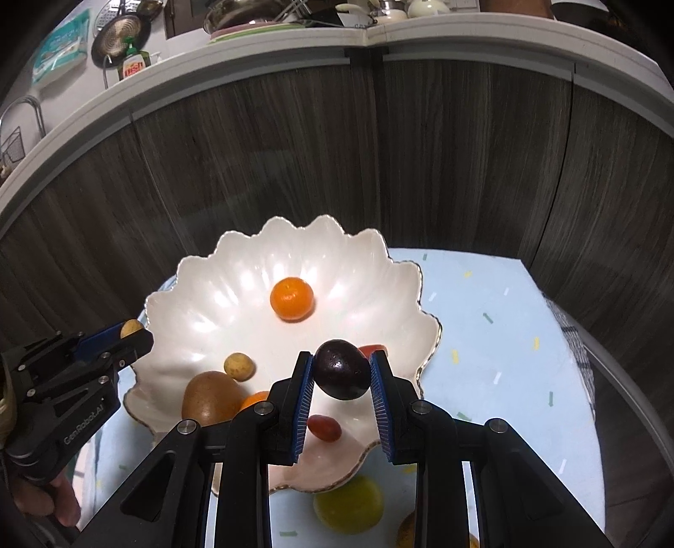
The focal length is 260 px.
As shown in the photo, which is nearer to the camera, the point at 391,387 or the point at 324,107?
the point at 391,387

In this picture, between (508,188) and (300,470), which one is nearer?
(300,470)

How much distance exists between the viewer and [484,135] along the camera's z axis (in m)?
0.279

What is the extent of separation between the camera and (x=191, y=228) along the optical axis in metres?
0.402

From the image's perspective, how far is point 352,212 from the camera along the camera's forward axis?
1.903ft

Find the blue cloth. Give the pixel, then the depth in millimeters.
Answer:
(496, 338), 228 millimeters

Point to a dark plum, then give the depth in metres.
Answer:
(341, 370), 0.105 metres

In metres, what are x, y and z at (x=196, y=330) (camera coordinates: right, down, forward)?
(-0.163, 0.045, 0.259)

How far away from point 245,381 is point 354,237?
7.15 inches

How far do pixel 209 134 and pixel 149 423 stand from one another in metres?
0.403

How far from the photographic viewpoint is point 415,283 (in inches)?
8.28

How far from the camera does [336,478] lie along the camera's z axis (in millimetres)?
114

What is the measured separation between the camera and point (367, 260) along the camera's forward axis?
258mm

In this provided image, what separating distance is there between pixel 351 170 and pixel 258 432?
53.8cm

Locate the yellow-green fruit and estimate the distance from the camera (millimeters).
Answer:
(348, 504), 119 millimeters

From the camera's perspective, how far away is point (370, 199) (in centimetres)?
58.3

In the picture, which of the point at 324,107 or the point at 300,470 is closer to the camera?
the point at 300,470

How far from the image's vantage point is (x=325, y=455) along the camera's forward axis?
158mm

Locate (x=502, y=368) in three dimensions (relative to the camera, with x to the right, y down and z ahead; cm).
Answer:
(15.5, 7.4, 20.5)

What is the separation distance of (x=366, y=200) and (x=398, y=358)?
0.461 meters
